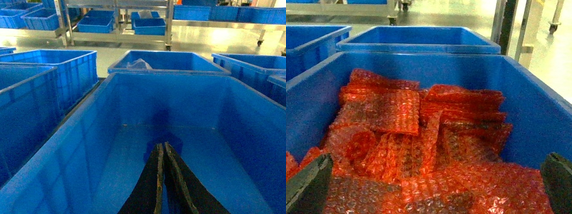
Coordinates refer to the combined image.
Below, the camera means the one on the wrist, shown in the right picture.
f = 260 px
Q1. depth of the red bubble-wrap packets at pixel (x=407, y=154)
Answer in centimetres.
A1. 34.7 centimetres

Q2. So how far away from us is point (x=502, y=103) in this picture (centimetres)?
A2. 48.0 centimetres

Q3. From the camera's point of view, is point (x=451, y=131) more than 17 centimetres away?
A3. yes

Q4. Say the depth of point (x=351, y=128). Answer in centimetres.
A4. 35.9 centimetres

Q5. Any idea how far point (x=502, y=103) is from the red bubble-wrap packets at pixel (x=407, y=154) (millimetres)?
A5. 221 millimetres

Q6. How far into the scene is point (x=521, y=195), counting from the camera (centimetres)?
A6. 25.1 centimetres

